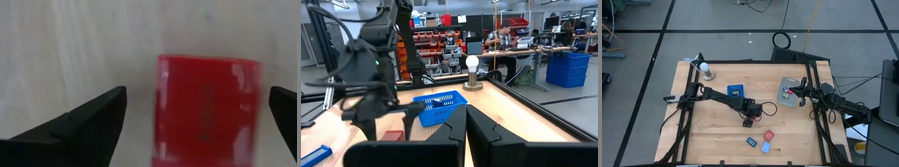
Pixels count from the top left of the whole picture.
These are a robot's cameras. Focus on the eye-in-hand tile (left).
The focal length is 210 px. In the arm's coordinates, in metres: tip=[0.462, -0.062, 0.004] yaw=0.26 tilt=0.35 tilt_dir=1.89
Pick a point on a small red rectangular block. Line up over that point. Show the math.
Small red rectangular block: pixel (206, 109)
Where the gripper would land: (197, 93)
Error right in the picture ≈ 0.002 m
Error up in the picture ≈ -0.004 m
Picture right, in the arm's axes = (cos(yaw), sin(yaw)) = (cos(0.26), sin(0.26)) = (0.966, 0.257)
Picture up, in the arm's axes = (-sin(yaw), cos(yaw)) = (-0.257, 0.966)
Move = error right × picture right + error up × picture up = 0.002 × (0.966, 0.257) + (-0.004) × (-0.257, 0.966) = (0.003, -0.003) m
Goal = tip + move = (0.462, -0.062) + (0.003, -0.003) = (0.465, -0.065) m
Length of the move = √(0.003² + (-0.003)²) = 0.004 m
Lined up before the move (within 0.02 m)? 0.004 < 0.02, so yes
